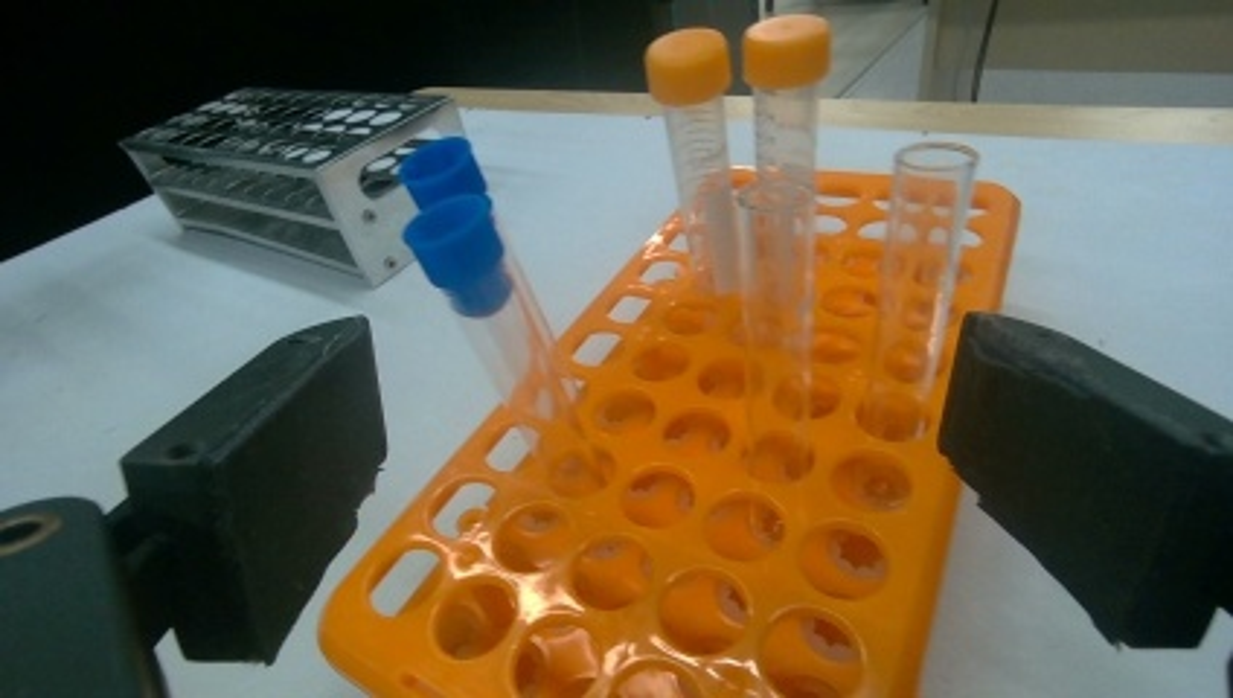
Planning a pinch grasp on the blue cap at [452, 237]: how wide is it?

1.4 centimetres

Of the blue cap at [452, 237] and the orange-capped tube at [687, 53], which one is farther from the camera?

the orange-capped tube

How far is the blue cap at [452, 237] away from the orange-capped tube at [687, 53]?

8.3 centimetres

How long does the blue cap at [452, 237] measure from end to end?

2.3 centimetres

